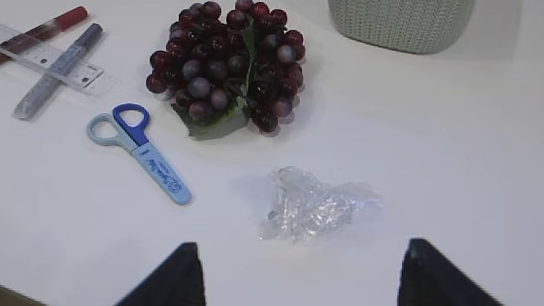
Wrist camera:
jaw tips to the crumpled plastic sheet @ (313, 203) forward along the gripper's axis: 236 mm
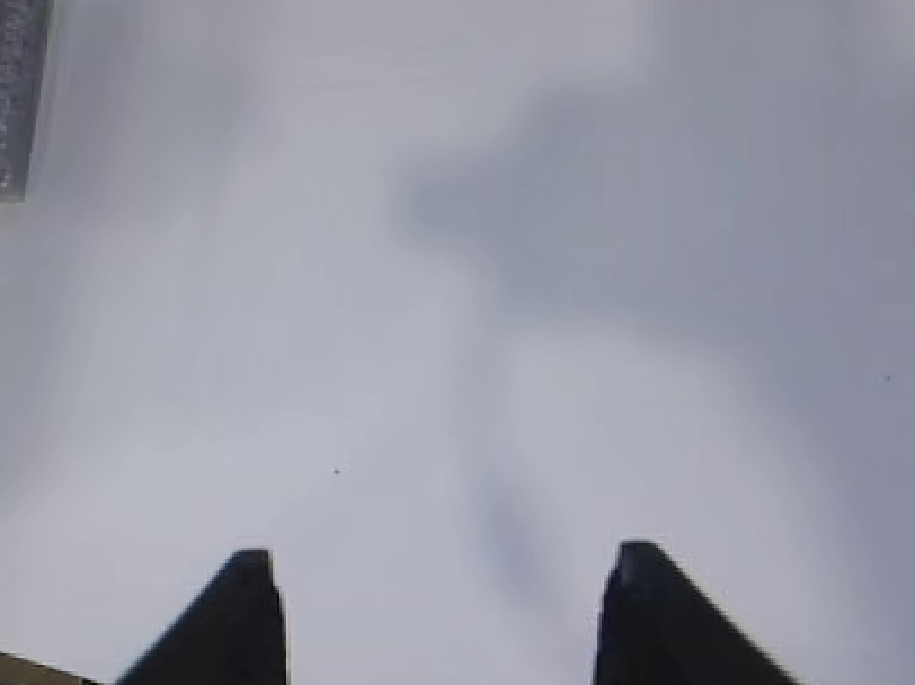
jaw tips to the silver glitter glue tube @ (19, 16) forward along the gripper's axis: 267 mm
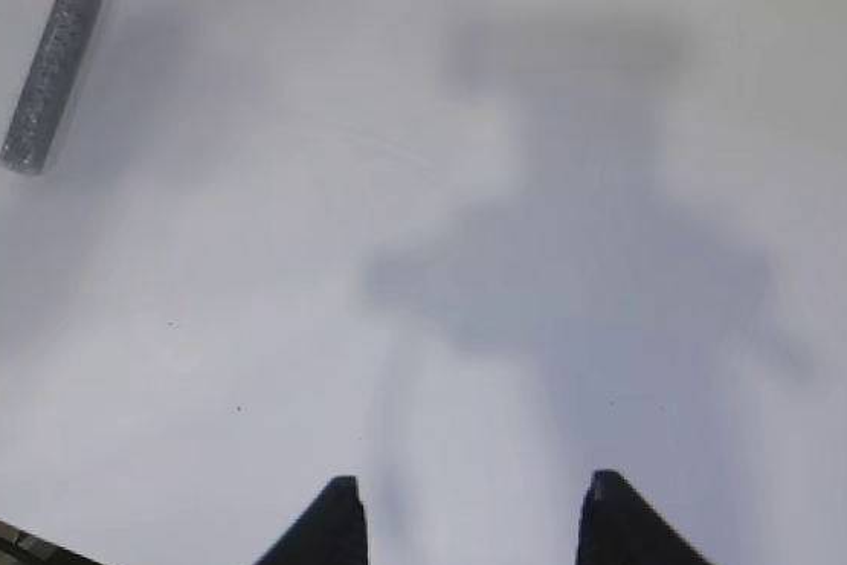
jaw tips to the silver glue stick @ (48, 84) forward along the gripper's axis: 246 mm
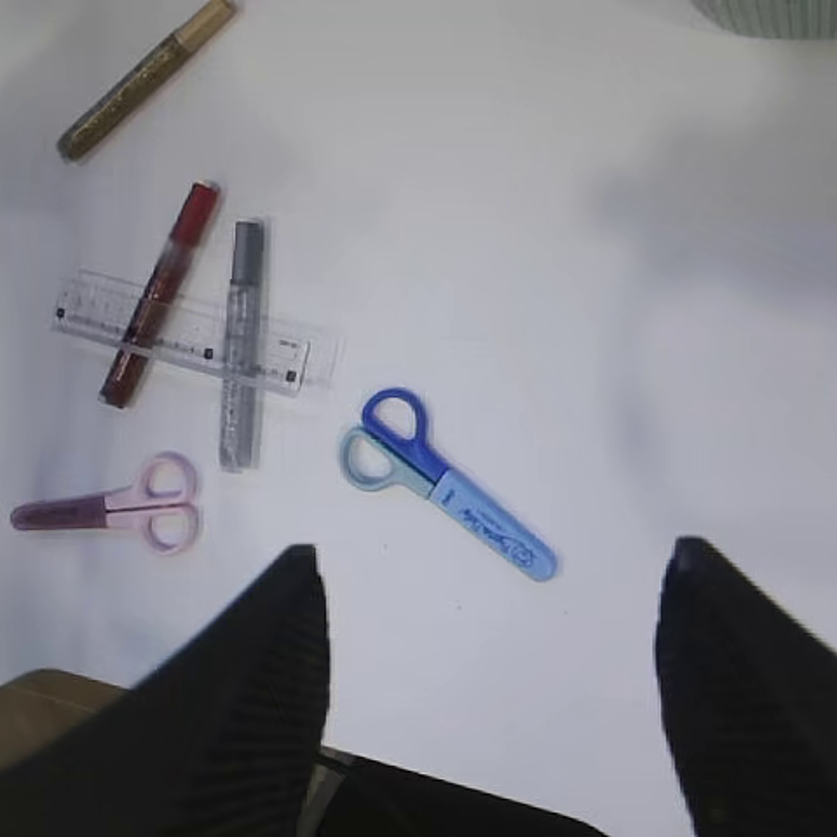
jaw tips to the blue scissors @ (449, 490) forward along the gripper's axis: 251 mm
